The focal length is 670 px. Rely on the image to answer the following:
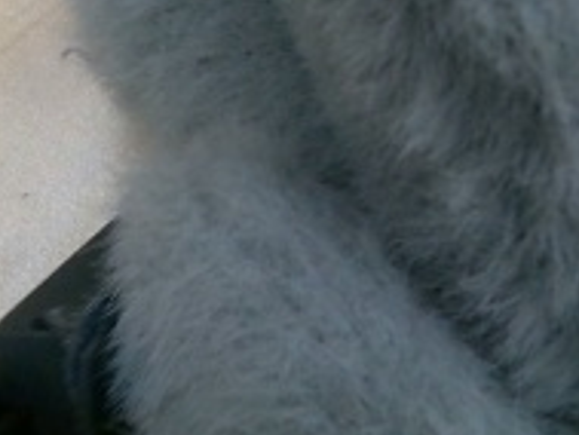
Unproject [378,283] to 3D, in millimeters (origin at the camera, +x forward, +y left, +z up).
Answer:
(61, -8, -6)

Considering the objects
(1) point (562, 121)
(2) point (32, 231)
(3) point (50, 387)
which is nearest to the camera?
(1) point (562, 121)

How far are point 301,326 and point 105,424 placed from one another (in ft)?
0.090

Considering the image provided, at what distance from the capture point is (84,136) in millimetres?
118

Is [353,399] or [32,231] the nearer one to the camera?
[353,399]

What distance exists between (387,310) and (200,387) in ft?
0.060

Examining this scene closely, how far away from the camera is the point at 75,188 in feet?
0.379

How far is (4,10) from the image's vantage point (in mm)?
124

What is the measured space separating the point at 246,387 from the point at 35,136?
0.244 feet

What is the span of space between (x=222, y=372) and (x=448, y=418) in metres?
0.020

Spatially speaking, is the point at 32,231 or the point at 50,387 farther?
the point at 32,231

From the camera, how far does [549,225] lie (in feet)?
0.175

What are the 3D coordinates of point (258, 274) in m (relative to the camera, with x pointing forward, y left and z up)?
(0.062, 0.003, -0.005)

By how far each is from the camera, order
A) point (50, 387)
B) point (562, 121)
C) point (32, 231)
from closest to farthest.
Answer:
point (562, 121) → point (50, 387) → point (32, 231)

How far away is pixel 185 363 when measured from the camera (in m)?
0.064

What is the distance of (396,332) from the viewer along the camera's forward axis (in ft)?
0.193

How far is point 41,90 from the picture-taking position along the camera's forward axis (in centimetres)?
12.0

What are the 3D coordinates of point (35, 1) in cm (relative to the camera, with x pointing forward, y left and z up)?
(12.5, 4.4, 3.8)

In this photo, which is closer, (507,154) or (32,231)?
(507,154)

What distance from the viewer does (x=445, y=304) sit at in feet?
0.197

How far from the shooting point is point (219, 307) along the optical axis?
0.205 ft

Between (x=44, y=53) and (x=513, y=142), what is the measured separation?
3.70 inches
